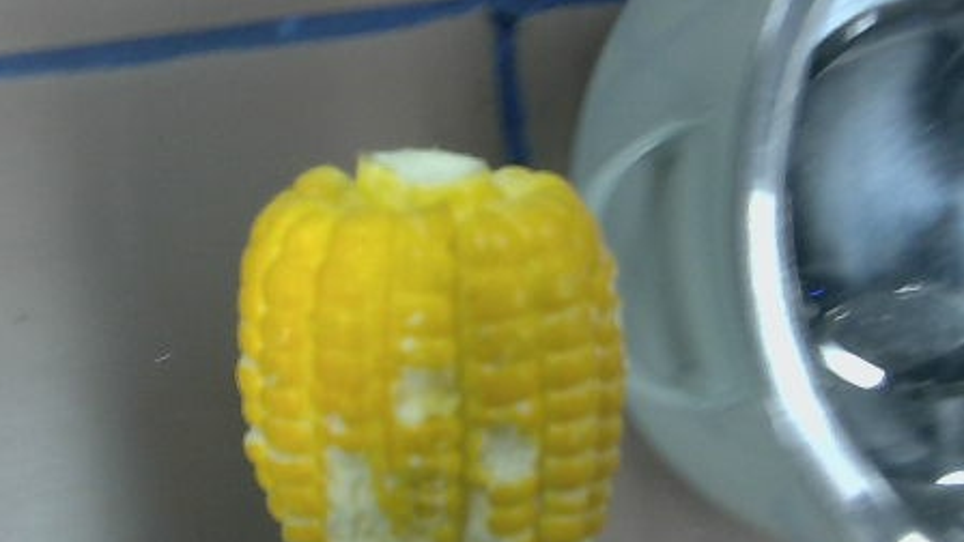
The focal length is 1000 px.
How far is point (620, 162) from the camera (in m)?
0.27
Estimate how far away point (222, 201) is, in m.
0.36
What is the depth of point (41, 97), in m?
0.35
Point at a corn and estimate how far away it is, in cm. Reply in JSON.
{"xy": [433, 334], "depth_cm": 11.0}
